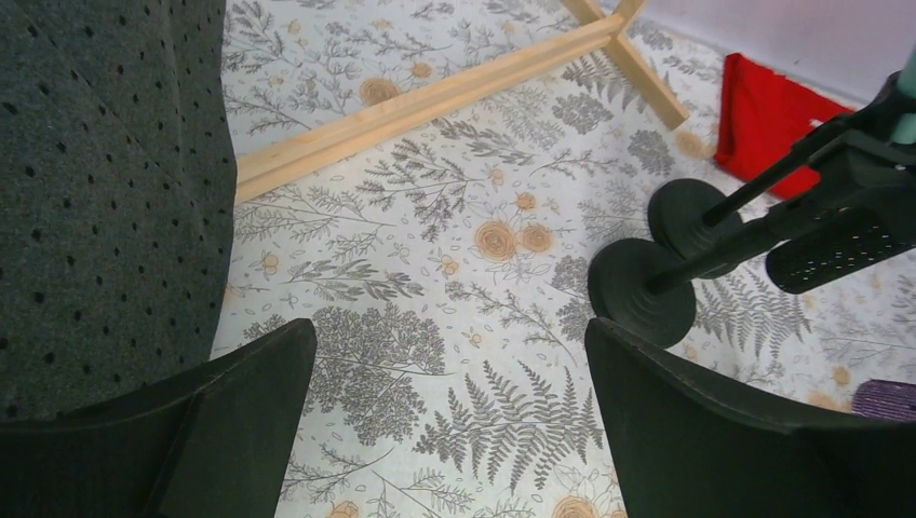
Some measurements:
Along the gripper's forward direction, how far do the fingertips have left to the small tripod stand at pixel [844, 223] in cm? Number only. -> 12.5
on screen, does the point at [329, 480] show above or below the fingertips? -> below
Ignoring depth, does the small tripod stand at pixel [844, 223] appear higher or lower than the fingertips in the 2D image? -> higher
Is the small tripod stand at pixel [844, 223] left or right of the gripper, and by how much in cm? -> right: 24.5
